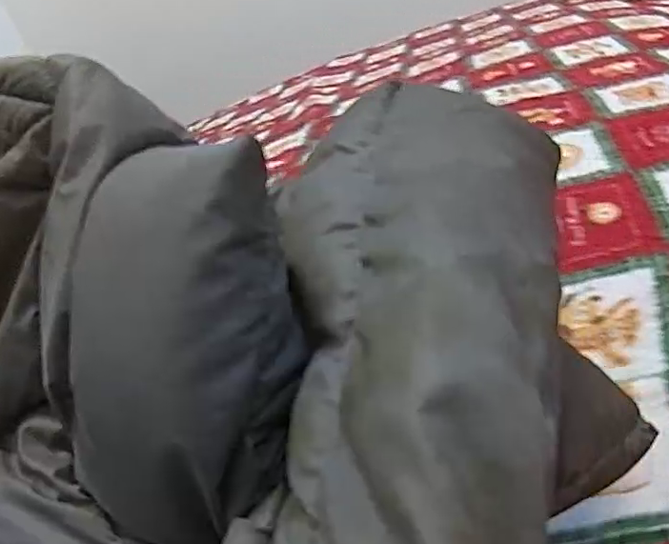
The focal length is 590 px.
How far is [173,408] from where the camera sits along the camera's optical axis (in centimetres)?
9.1

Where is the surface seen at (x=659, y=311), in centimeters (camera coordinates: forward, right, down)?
(21.8, 13.6, 0.9)

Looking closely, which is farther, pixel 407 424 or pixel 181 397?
pixel 181 397

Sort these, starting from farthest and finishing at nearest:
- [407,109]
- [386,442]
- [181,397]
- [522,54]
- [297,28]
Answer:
[297,28] → [522,54] → [407,109] → [181,397] → [386,442]

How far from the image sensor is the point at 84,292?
0.329ft

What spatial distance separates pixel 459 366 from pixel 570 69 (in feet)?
1.890

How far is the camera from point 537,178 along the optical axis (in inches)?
4.19

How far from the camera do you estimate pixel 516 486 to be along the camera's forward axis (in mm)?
65

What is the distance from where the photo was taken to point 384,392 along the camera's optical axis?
0.246 ft

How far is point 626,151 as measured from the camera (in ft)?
1.146

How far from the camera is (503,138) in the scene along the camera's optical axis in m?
0.111

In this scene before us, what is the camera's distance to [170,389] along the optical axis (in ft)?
0.299

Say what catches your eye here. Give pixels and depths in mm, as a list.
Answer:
- jacket (411, 345): 78 mm

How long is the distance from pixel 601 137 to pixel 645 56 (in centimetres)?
21.9

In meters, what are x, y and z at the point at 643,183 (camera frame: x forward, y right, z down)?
(0.308, 0.179, -0.062)

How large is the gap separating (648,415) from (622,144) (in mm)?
244

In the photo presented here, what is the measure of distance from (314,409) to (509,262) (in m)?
0.038

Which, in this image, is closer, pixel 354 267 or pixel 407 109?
pixel 354 267
